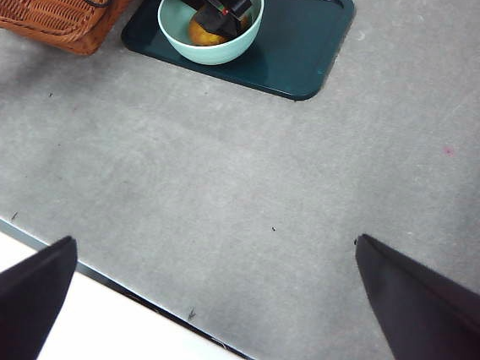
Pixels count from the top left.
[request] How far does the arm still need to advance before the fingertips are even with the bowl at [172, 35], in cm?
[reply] Around 35.4 cm forward.
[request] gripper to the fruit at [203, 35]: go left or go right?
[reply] Left, judging by the image.
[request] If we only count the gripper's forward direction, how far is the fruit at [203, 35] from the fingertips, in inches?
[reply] The fruit at [203, 35]: 13.9 in.
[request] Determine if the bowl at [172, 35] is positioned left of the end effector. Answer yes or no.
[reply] Yes
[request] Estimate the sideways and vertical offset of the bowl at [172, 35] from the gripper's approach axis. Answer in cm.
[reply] Shift 5.0 cm left and 4.3 cm up.
